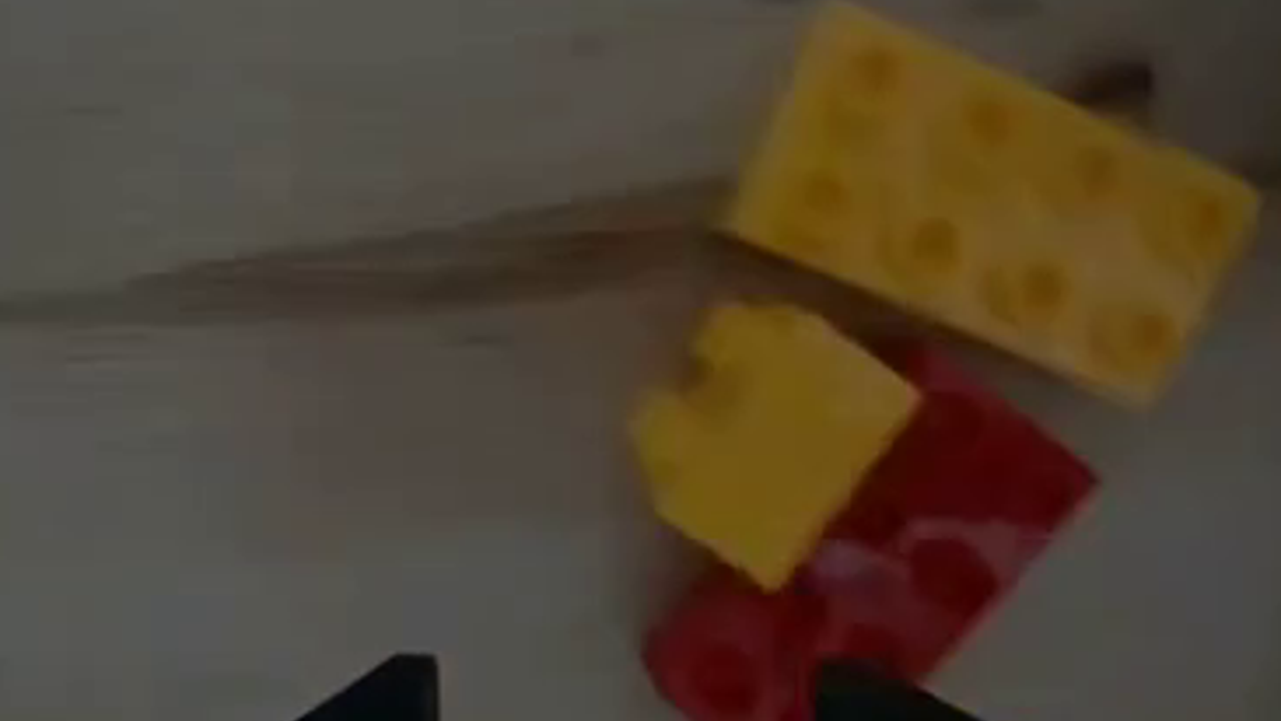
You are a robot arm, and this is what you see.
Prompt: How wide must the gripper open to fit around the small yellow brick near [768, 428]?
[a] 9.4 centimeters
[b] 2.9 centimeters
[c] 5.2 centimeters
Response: [b]

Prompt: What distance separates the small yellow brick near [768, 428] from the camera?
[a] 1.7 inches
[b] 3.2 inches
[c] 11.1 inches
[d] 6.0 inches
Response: [d]

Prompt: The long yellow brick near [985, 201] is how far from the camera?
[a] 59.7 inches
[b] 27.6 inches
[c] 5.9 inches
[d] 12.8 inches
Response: [c]

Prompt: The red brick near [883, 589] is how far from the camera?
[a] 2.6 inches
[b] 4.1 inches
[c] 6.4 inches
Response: [c]

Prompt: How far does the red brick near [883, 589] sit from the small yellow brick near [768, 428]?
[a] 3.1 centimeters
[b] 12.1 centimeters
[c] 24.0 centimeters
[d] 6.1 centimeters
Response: [a]

